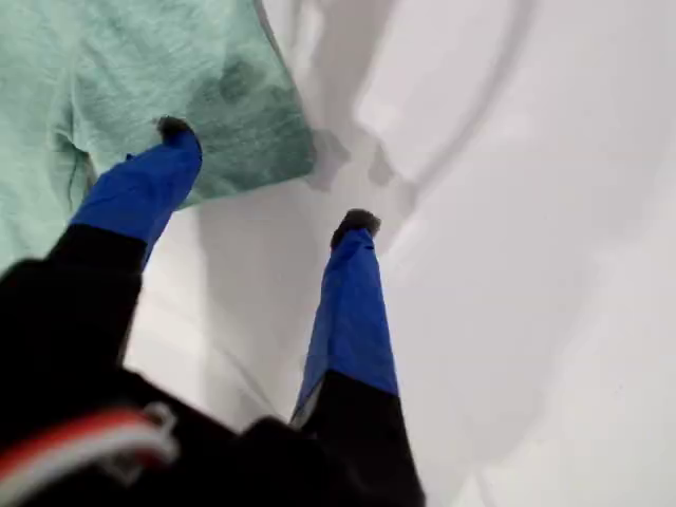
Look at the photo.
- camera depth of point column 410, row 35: 189 millimetres
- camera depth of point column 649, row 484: 256 millimetres
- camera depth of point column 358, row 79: 200 millimetres
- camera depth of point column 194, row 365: 289 millimetres
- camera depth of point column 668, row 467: 249 millimetres
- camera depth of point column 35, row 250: 275 millimetres
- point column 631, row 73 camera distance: 179 millimetres
